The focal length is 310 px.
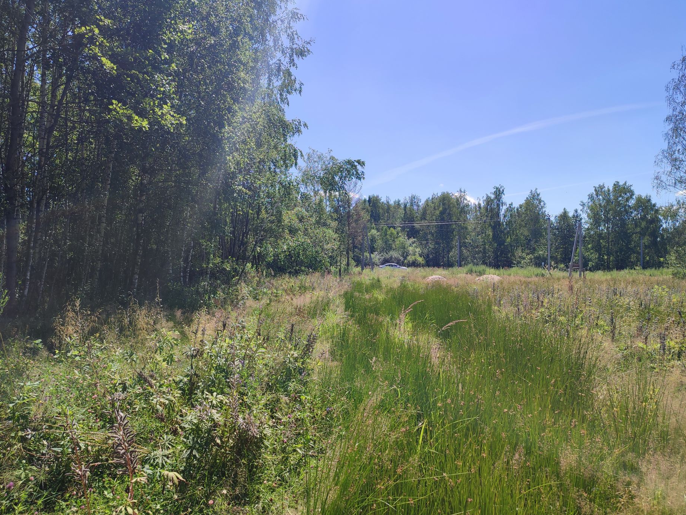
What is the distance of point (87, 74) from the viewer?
24.9ft

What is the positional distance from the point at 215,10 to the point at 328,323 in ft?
32.9

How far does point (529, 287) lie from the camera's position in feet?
32.2

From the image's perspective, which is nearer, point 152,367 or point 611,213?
point 152,367

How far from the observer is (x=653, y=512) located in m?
1.60

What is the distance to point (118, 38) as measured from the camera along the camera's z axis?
23.0 feet

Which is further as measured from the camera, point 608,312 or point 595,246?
point 595,246

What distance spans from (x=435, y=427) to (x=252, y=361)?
1.67m

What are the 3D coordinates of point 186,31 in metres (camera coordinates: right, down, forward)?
(-3.95, -5.68, 7.94)

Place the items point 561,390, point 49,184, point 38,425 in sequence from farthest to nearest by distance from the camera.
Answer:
point 49,184 → point 561,390 → point 38,425

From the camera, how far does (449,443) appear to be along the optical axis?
2140 mm

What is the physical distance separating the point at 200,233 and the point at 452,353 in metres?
10.6

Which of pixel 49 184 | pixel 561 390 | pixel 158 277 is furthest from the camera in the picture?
pixel 158 277

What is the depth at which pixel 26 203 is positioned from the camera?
7408mm

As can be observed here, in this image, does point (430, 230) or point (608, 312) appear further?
point (430, 230)

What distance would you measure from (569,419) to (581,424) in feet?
0.48

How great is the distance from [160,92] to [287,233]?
340 inches

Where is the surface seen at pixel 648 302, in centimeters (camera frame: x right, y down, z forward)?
(632, 93, 647)

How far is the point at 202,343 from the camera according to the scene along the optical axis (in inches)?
133

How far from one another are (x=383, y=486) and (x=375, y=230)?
53947 millimetres

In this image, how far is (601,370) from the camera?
3.33 m

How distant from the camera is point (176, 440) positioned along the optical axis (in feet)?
7.03

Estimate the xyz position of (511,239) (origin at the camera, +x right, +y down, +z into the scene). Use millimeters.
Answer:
(26131, -2761, 48556)
